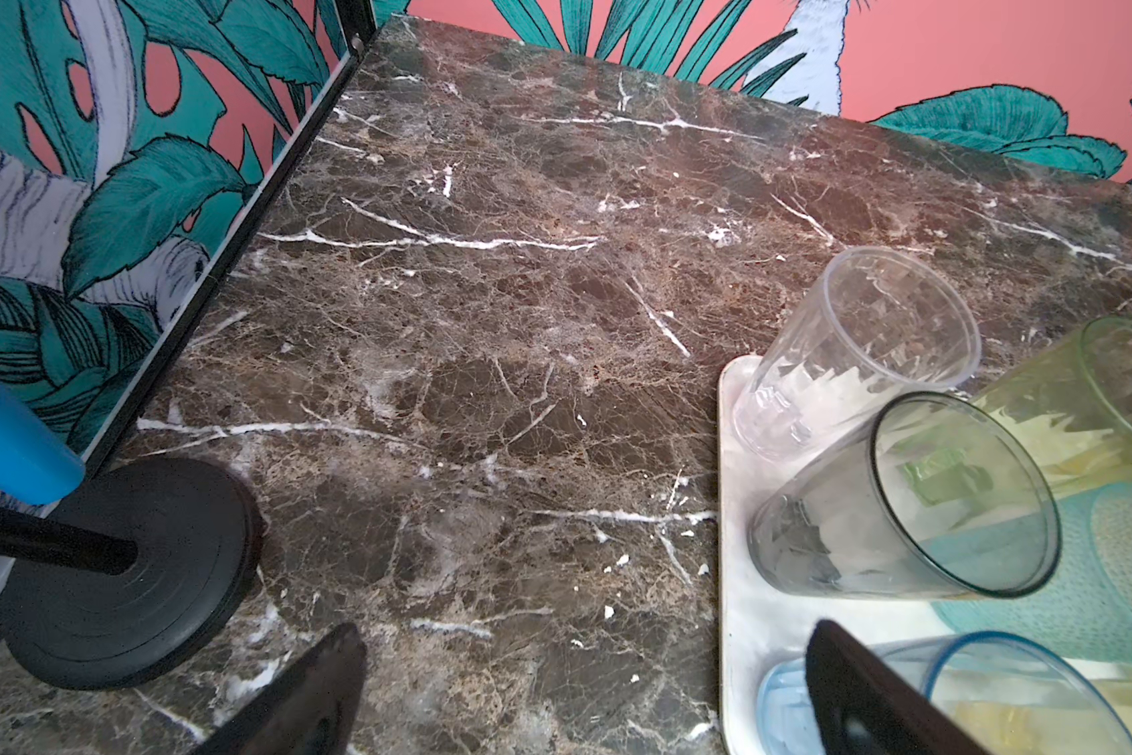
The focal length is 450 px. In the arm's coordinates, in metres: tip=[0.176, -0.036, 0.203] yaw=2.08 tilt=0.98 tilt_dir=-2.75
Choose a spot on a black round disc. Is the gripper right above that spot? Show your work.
Black round disc: pixel (96, 631)
Spot straight below the gripper: (528, 651)
Gap right in the image ≈ -0.221 m
Gap up in the image ≈ 0.009 m
Image right, in the arm's axes = (cos(yaw), sin(yaw)) = (cos(2.08), sin(2.08)) = (-0.487, 0.873)
Image up, in the arm's axes = (-sin(yaw), cos(yaw)) = (-0.873, -0.487)
Move = gap right * image right + gap up * image up = -0.221 * (-0.487, 0.873) + 0.009 * (-0.873, -0.487) = (0.100, -0.197) m
Target = tip + move = (0.176, -0.036) + (0.100, -0.197) = (0.276, -0.233) m
Length of the move = sqrt(0.100^2 + (-0.197)^2) = 0.221 m
Lined up (within 0.02 m)? 0.221 >= 0.02, so no
